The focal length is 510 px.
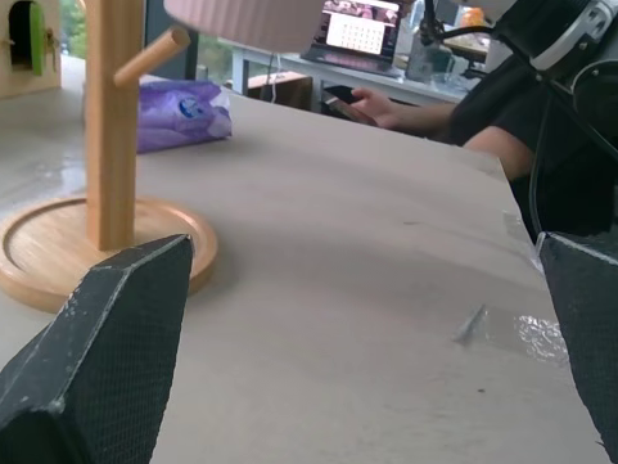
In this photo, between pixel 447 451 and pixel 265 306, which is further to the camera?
pixel 265 306

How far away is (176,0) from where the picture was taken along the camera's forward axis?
0.244 metres

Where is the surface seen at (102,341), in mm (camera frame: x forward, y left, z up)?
(64, 26, -14)

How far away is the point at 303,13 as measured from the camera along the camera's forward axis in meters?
0.243

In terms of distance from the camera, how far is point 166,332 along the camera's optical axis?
0.279ft

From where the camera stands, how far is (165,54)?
0.206 meters

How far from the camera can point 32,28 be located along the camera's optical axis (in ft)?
1.679

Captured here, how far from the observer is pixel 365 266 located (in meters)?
0.348

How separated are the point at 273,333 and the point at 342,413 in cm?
6.0

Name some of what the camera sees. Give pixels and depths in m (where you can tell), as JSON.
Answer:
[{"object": "purple packet", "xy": [181, 117], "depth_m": 0.474}, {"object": "seated person", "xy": [556, 109]}]

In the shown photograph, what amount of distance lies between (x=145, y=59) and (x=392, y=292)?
199mm

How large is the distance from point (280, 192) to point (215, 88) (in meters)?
0.162

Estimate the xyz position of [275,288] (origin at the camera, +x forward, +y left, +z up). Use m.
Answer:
(0.307, 0.020, -0.034)

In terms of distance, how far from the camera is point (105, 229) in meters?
0.290

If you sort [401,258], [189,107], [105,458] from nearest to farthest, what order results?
1. [105,458]
2. [401,258]
3. [189,107]

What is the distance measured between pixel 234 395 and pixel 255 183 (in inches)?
9.88

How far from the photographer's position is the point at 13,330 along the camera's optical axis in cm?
23.7

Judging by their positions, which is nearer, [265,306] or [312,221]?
[265,306]
